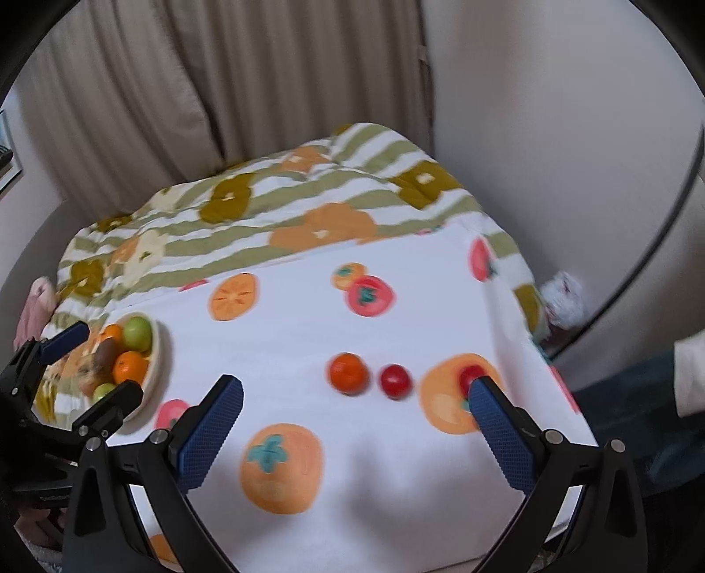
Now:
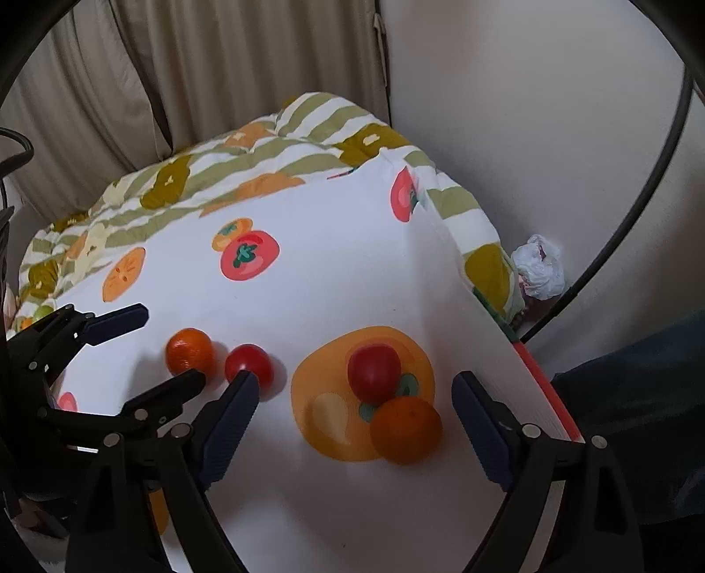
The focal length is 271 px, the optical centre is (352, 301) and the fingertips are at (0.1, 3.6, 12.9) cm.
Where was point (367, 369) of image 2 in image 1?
[468, 379]
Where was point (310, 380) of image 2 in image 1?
[432, 386]
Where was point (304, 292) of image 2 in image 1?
[421, 328]
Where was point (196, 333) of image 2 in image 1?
[354, 357]
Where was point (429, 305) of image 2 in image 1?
[504, 343]
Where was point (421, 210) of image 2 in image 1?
[496, 278]
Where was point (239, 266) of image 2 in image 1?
[364, 305]
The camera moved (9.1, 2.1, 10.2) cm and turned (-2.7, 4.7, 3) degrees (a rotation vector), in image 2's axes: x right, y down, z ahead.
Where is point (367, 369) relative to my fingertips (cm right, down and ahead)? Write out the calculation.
Same point in image 1: (468, 379)
Lens distortion: too large to triangulate
Estimated depth ≈ 14.2 cm
Right of the camera = (x - centre x) × depth / focal length = (367 - 352) × 14.2 / 271 = 0.8 cm
Down from the camera = (y - centre y) × depth / focal length = (369 - 301) × 14.2 / 271 = 3.6 cm
From the fingertips = (right, down, depth) - fingertips = (0.8, 3.6, 14.2) - (0.1, 3.6, 12.9) = (0.7, 0.0, 1.3) cm
Between the fingers? maybe
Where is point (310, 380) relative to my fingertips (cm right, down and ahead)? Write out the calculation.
Same point in image 1: (432, 386)
Lens distortion: too large to triangulate
Estimated depth ≈ 16.7 cm
Right of the camera ≈ -2.7 cm
Down from the camera ≈ 5.1 cm
From the fingertips = (right, down, depth) - fingertips = (-2.7, 5.1, 16.7) - (0.1, 3.6, 12.9) = (-2.8, 1.5, 3.8) cm
Between the fingers? no
